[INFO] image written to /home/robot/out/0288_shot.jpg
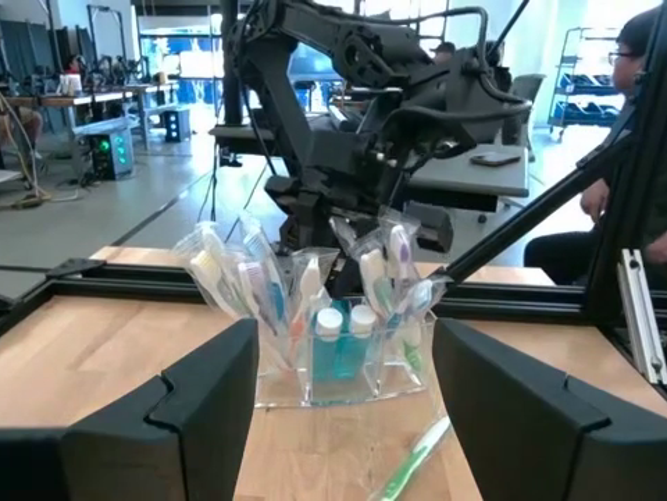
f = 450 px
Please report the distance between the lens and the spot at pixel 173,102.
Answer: Looks like 487 cm.
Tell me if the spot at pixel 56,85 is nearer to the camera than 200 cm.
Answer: no
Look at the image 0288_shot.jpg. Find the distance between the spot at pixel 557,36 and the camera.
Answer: It's about 411 cm away.
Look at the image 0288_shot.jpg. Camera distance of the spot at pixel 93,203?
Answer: Estimated at 379 cm.
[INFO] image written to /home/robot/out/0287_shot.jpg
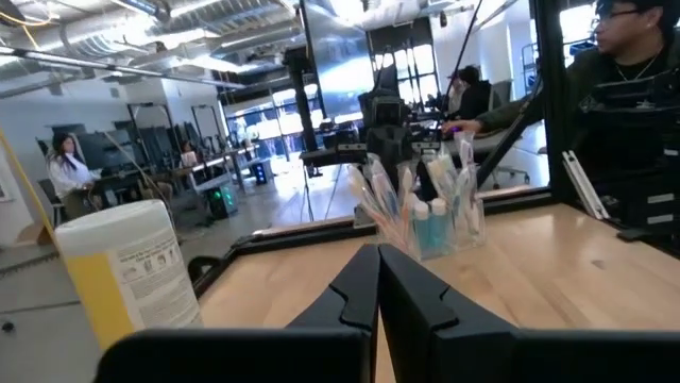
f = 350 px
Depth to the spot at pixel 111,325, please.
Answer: Roughly 35 cm.
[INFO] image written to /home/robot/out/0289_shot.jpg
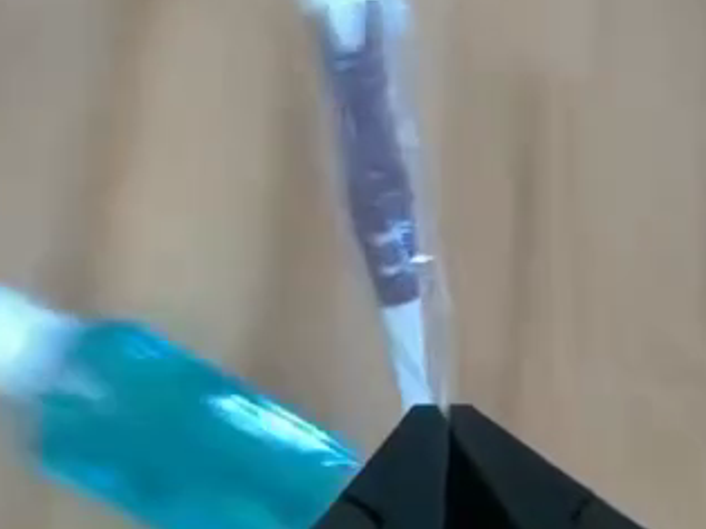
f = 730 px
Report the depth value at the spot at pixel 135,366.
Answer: Around 16 cm.
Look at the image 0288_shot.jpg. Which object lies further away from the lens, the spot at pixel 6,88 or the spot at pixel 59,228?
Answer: The spot at pixel 6,88 lies farther out.
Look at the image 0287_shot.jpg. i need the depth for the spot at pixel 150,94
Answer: Its depth is about 543 cm.
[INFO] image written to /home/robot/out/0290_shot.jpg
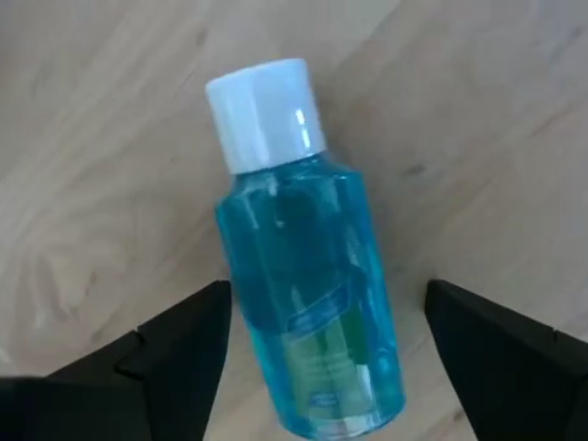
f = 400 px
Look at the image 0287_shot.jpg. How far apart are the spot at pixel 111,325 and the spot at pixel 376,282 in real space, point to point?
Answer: I'd say 39 cm.
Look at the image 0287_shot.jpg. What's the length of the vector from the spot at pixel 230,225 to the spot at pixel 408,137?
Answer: The distance is about 419 cm.
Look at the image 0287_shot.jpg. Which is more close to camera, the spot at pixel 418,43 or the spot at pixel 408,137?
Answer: That would be the spot at pixel 408,137.
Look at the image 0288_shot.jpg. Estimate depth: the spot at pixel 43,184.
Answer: 417 cm, roughly.
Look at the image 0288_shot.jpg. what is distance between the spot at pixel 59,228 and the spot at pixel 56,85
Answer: It's about 188 cm.
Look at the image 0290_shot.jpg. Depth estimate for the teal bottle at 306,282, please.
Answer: About 8 cm.
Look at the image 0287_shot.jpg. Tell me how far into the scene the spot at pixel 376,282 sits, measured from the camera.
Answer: Close to 8 cm.
